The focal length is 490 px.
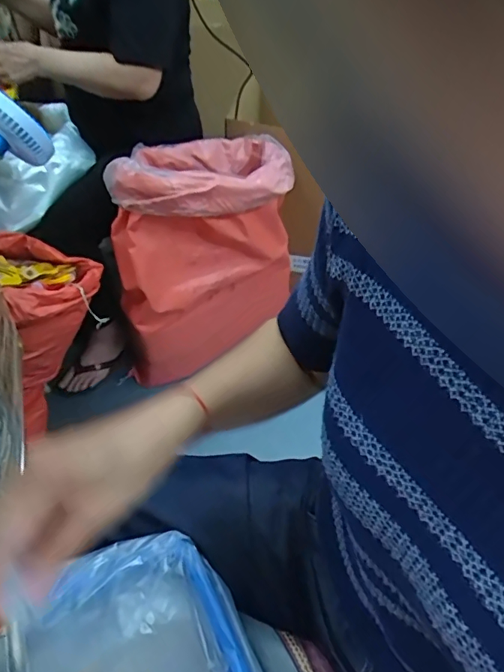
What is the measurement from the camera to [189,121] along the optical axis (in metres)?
1.241

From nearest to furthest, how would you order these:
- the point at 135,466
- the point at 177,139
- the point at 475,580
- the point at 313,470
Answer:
the point at 475,580
the point at 135,466
the point at 313,470
the point at 177,139

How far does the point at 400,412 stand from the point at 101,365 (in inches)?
46.50

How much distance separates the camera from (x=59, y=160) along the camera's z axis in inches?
43.04

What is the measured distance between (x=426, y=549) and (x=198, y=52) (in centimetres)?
121.9

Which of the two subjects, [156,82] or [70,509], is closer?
[70,509]

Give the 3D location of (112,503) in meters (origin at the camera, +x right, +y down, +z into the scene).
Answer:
(-0.086, 0.104, 0.305)

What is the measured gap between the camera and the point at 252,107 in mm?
1344

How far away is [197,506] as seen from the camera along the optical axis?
1.885 feet

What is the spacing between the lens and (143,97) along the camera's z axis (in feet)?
3.513

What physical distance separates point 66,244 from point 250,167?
479 millimetres

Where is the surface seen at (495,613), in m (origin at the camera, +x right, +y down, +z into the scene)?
(0.105, 0.119, 0.212)

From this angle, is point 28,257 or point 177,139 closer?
point 28,257

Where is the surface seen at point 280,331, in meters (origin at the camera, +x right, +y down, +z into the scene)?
(0.027, -0.004, 0.454)

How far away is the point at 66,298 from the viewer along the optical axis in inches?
36.89

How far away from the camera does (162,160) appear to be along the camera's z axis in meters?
1.110

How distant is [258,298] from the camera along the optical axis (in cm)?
131.4

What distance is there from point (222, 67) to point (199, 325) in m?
0.660

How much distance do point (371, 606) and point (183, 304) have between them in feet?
2.862

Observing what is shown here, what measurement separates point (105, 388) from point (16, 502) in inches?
42.59

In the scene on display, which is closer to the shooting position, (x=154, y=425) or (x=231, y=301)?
(x=154, y=425)

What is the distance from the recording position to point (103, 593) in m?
0.514

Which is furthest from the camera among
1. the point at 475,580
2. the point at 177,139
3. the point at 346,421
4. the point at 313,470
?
the point at 177,139
